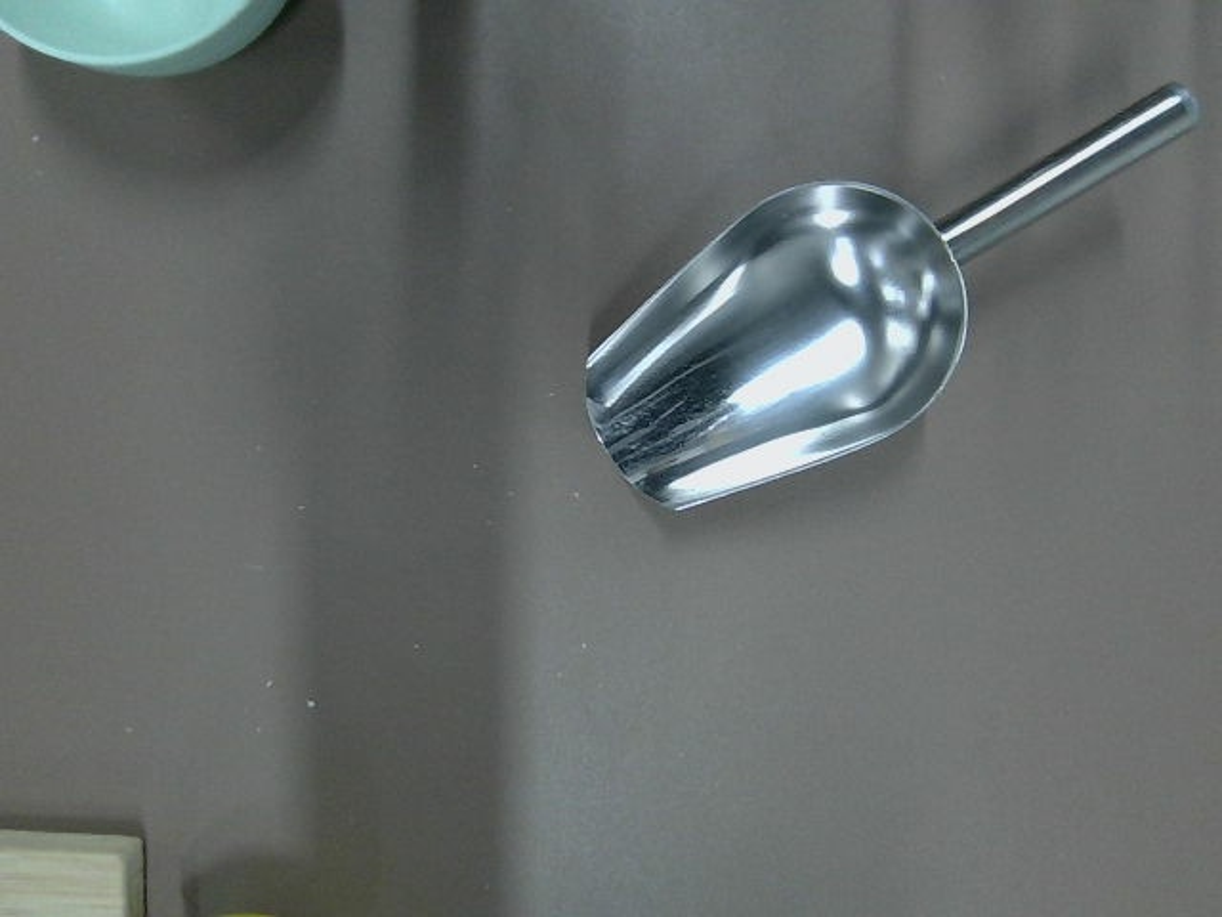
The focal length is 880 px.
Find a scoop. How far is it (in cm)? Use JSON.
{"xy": [785, 344], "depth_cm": 33.4}
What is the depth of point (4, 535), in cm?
37.2
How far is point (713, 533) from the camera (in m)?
0.362
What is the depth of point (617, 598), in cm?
36.5
